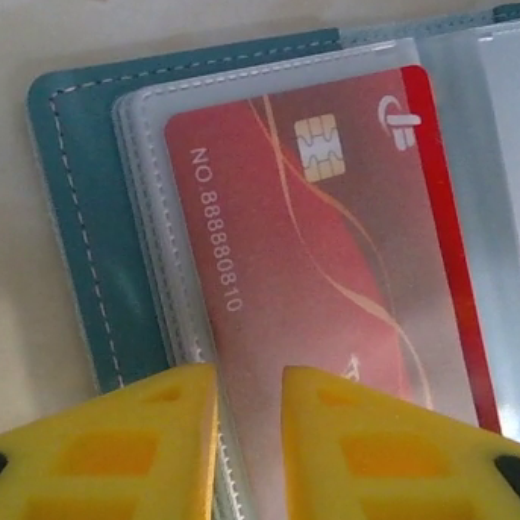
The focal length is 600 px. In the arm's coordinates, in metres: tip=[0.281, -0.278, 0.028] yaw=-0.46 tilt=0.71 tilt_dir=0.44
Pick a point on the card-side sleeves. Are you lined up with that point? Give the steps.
Card-side sleeves: pixel (176, 243)
Where the gripper would land if it went straight down: (239, 390)
Offset right in the picture ≈ -0.011 m
Offset up in the picture ≈ 0.024 m
Picture right, in the arm's axes = (cos(yaw), sin(yaw)) = (cos(-0.46), sin(-0.46)) = (0.896, -0.444)
Picture up, in the arm's axes = (-sin(yaw), cos(yaw)) = (0.444, 0.896)
Move = offset right × picture right + offset up × picture up = -0.011 × (0.896, -0.444) + 0.024 × (0.444, 0.896) = (0.001, 0.026) m
New position = tip + move = (0.281, -0.278) + (0.001, 0.026) = (0.282, -0.252) m
Distance to move = √(0.001² + 0.026²) = 0.026 m
Lined up (within 0.02 m)? 0.026 ≥ 0.02, so no
